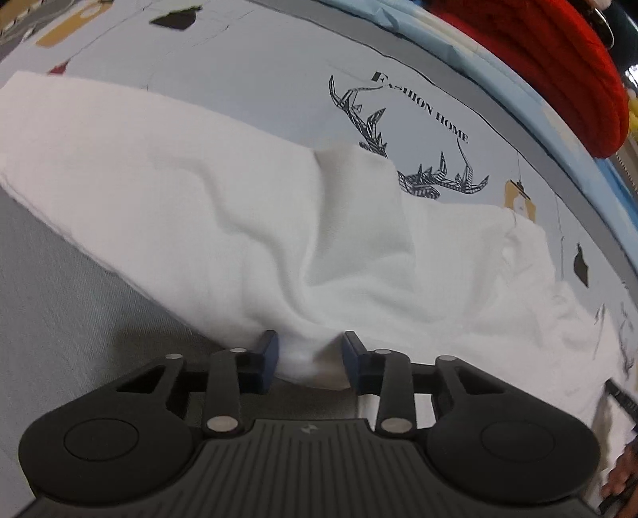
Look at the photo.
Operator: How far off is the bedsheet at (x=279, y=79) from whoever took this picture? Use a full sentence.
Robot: The bedsheet at (x=279, y=79) lies at roughly 23.0 centimeters from the camera.
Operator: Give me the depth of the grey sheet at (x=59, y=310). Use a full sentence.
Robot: Relative to the camera, the grey sheet at (x=59, y=310) sits at a depth of 13.5 centimeters.
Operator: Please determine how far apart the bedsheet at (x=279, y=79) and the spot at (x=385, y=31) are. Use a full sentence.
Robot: The bedsheet at (x=279, y=79) and the spot at (x=385, y=31) sit about 23.4 centimeters from each other.
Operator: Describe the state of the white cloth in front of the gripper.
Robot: The white cloth is lying loosely spread out, with wrinkles and soft folds.
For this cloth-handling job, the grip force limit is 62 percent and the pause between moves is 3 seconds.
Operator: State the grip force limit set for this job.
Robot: 62 percent
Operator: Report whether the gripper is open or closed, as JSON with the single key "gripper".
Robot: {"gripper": "open"}
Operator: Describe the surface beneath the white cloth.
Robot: It is a grey fabric surface with a pale printed section showing antlers and hanging tags.
